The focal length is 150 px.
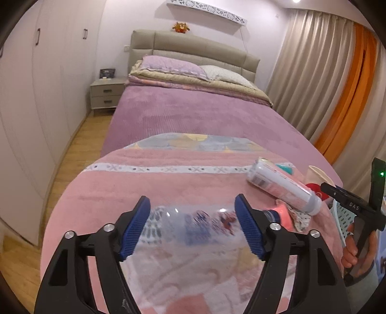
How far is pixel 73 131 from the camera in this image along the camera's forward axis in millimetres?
1190

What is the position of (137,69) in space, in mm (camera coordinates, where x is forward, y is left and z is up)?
(1145, 529, 855)

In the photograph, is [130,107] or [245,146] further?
[130,107]

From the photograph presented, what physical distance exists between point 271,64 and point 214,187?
9.140 feet

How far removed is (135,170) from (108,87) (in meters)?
1.737

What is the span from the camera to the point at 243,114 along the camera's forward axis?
1.118m

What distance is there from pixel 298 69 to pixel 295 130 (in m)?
1.223

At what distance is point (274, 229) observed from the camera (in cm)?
6.7

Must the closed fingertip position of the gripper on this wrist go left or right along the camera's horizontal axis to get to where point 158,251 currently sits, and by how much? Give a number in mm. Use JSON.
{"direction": "left", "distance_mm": 41}

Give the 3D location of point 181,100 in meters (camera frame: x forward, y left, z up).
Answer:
(1.035, 0.093, 0.442)

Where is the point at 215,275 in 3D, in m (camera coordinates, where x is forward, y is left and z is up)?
(0.139, -0.027, -0.140)

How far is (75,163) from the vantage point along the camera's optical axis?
0.996m

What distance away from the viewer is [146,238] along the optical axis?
15.6 cm

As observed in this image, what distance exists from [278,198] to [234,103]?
49.00 inches

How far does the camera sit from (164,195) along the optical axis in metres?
0.206

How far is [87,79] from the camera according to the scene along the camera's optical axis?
1.293 meters

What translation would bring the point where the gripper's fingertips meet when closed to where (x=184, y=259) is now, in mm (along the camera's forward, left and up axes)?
(18, 10, -83)

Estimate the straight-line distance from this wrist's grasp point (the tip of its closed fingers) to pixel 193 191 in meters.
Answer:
0.093

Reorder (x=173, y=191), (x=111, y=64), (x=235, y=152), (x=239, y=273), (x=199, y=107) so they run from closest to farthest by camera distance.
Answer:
1. (x=239, y=273)
2. (x=173, y=191)
3. (x=235, y=152)
4. (x=199, y=107)
5. (x=111, y=64)

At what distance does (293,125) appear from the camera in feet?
5.995

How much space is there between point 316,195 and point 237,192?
180 millimetres

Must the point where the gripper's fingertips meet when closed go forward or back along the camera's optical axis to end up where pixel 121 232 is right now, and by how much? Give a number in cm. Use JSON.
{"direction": "back", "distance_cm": 6.3}

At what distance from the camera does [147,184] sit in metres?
0.211

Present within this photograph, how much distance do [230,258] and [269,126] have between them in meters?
1.176

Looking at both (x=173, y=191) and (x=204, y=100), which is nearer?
(x=173, y=191)

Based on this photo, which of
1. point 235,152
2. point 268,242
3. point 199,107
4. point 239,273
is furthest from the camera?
point 199,107
